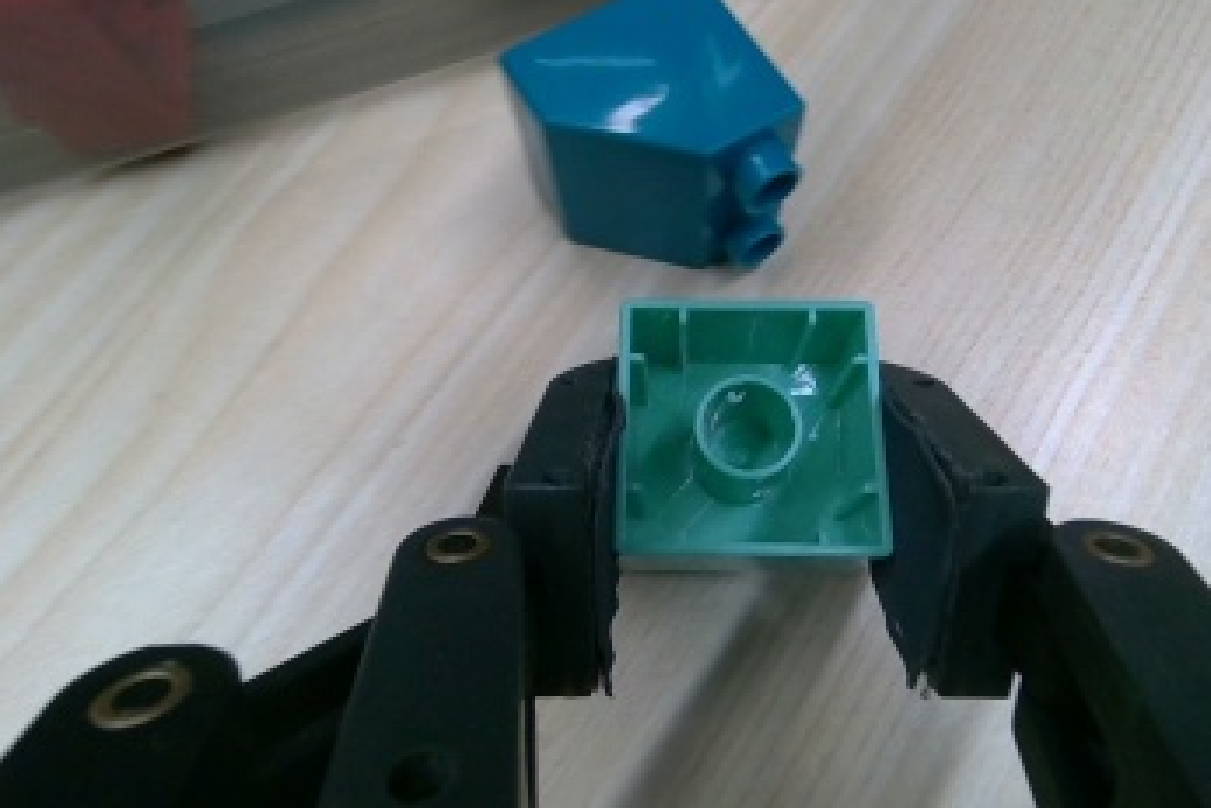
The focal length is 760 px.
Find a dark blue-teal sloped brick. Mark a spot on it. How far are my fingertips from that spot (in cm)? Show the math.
Where the fingertips would meet: at (743, 432), depth: about 11.2 cm
Dark blue-teal sloped brick: at (663, 117), depth: about 10.1 cm
Forward = object depth - fingertip depth = 10.1 - 11.2 = -1.1 cm
Right of the fingertips: about -1.2 cm
Down from the fingertips: about -4.3 cm
Distance = sqrt(forward^2 + right^2 + down^2) = sqrt((-1.1)^2 + (-1.2)^2 + (-4.3)^2) = 4.6 cm
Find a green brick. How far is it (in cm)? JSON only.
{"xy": [750, 449], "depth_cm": 9.1}
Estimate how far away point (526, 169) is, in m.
0.134
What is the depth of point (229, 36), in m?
0.121
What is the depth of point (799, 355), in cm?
9.1
